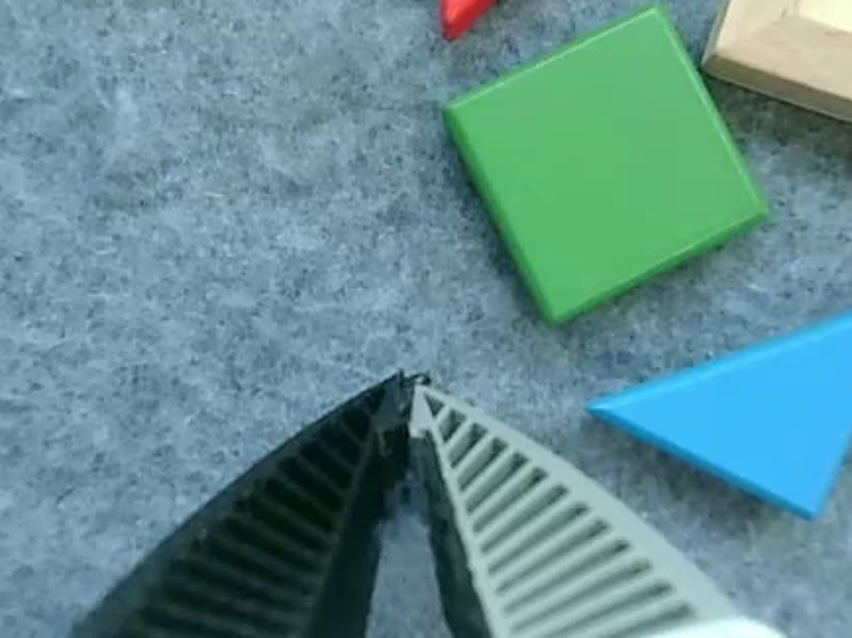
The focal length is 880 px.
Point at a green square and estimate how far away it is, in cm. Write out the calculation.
Position in the image: (605, 163)
Edge pixels: (495, 218), (713, 109)
Apparent size = sqrt((713 - 495)^2 + (218 - 109)^2) = 244 px
Actual size: about 3.4 cm
Depth = focal length * actual size / apparent size = 880 * 3.4 / 244 = 12.3 cm
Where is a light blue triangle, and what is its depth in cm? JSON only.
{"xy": [772, 401], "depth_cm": 12.3}
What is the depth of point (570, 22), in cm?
13.6
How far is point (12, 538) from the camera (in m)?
0.137
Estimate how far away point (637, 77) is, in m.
0.126
